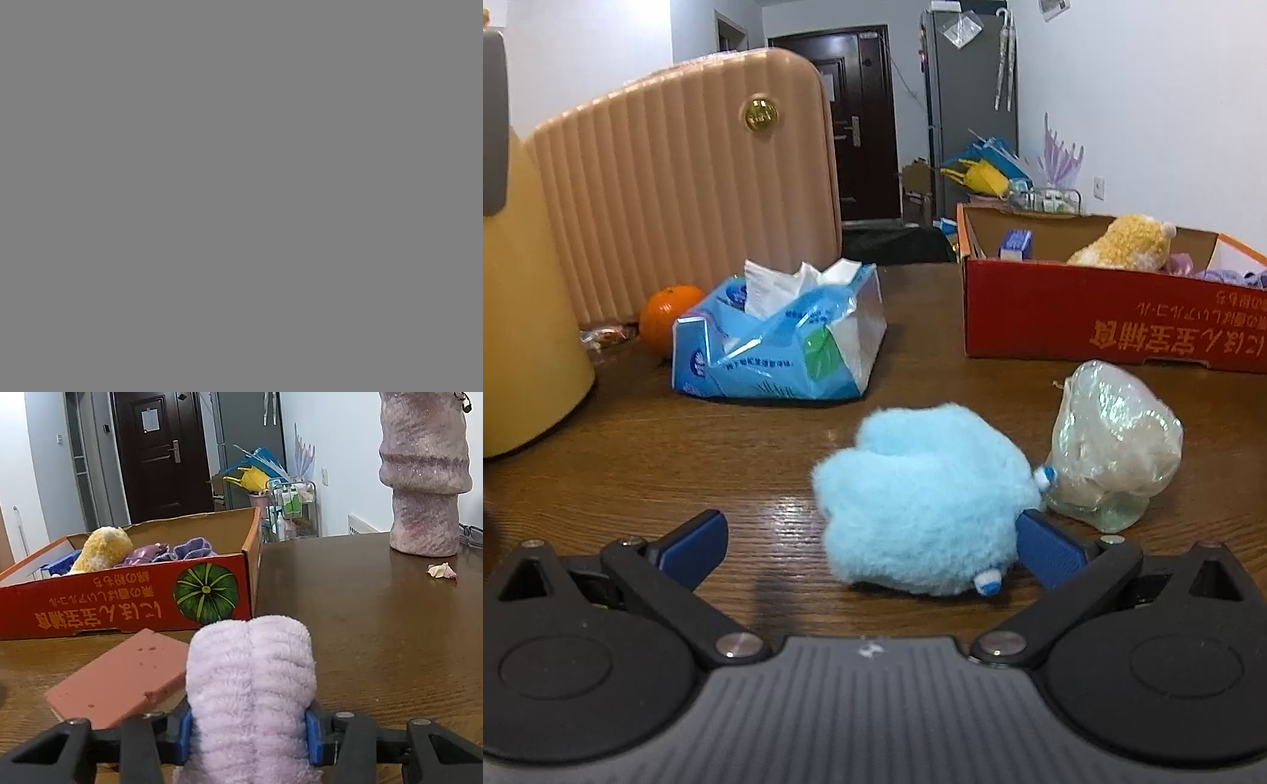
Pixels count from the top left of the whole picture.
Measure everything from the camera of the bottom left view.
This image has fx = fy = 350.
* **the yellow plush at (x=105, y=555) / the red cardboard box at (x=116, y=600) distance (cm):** 8.2
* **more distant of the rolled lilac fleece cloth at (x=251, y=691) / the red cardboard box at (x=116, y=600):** red cardboard box
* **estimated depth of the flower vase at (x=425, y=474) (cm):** 38.8
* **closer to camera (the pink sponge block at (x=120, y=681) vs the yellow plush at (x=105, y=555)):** pink sponge block
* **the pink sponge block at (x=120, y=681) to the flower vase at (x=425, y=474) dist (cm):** 41.3
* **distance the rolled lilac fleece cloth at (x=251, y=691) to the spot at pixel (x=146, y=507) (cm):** 487.9
